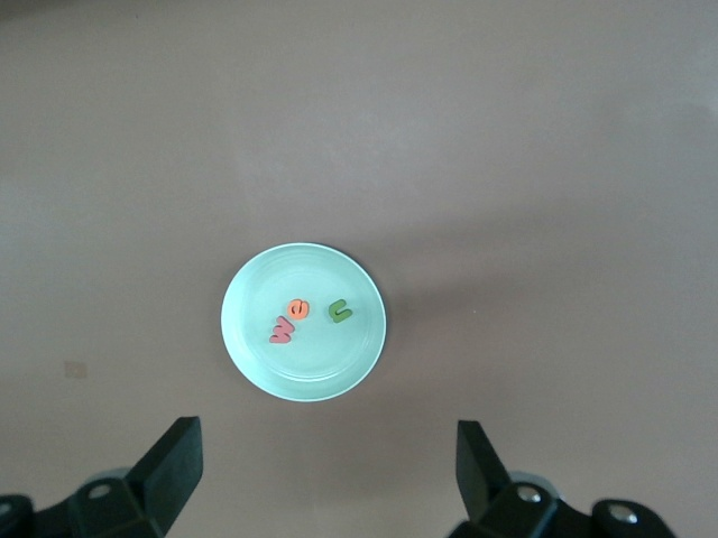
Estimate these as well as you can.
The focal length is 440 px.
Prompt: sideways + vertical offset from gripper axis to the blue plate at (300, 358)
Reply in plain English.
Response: Go 6.4 cm left and 9.5 cm down.

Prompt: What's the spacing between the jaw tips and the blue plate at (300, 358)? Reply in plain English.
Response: roughly 39.5 cm

